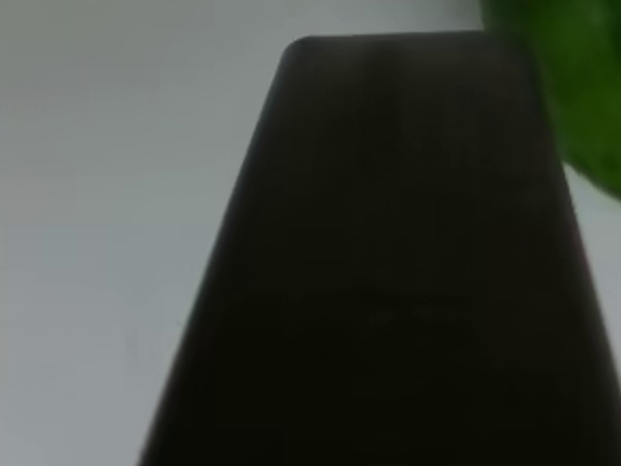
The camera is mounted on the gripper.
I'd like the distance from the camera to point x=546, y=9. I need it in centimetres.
23.1 cm

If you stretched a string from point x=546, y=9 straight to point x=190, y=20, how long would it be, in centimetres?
8.3 cm

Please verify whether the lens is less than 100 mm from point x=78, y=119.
no

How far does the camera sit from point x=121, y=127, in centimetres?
28.4 cm

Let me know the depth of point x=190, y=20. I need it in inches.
11.0 in

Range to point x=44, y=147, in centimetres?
28.4 cm

